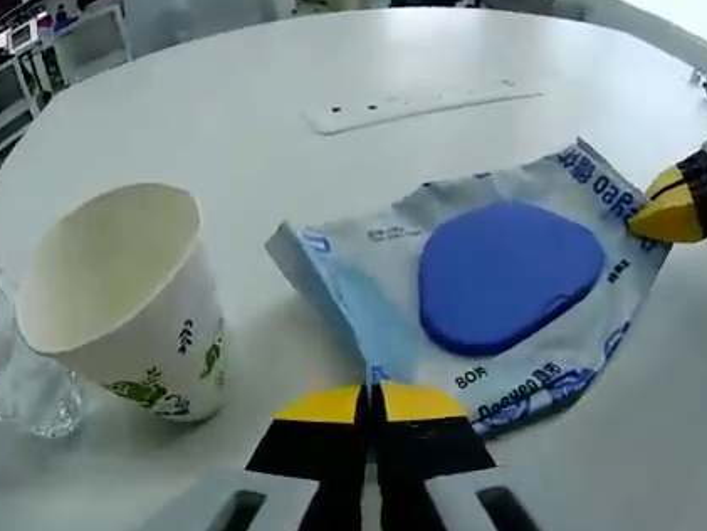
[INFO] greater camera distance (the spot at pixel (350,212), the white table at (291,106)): The white table at (291,106).
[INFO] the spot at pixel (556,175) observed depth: 0.198 m.
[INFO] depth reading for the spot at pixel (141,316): 0.080 m.
